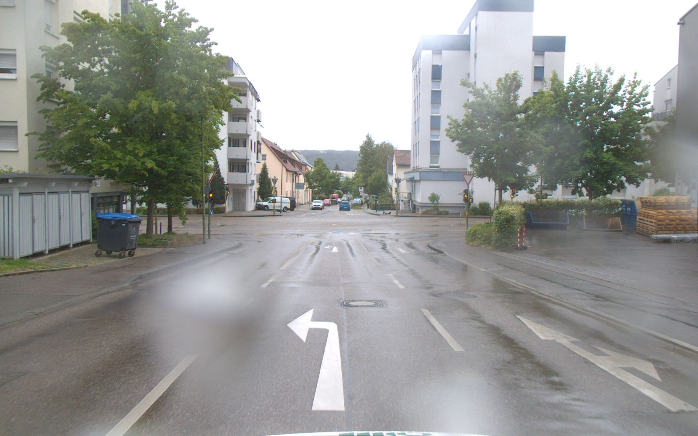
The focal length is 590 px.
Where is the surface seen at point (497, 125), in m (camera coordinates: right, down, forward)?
(7.38, -4.39, 30.30)

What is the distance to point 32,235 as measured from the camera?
16566mm

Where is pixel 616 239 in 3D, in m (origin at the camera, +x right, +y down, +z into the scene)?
(11.22, 1.03, 25.16)

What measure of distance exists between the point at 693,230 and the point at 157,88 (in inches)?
925

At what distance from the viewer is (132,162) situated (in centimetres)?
2162

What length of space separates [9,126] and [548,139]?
1164 inches

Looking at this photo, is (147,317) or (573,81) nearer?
(147,317)

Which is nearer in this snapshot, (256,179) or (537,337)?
(537,337)

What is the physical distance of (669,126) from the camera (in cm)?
3897

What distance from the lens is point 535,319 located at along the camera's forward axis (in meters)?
9.05

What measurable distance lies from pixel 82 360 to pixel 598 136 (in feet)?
121

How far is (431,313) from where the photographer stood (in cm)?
911

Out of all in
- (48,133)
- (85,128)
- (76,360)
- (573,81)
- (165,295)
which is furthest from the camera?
(573,81)

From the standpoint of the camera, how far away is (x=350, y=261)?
18.7 meters

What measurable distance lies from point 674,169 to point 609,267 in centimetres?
2560

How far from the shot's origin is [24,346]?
6713 mm

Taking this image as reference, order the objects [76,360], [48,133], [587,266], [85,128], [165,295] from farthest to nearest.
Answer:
[48,133] → [85,128] → [587,266] → [165,295] → [76,360]

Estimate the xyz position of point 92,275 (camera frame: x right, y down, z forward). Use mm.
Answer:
(-6015, 1327, 13468)

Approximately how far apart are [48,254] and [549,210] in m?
26.6

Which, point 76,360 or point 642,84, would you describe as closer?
point 76,360

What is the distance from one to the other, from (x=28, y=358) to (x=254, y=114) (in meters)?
70.4

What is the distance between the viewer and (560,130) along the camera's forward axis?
124 ft

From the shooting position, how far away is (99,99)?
74.4 ft
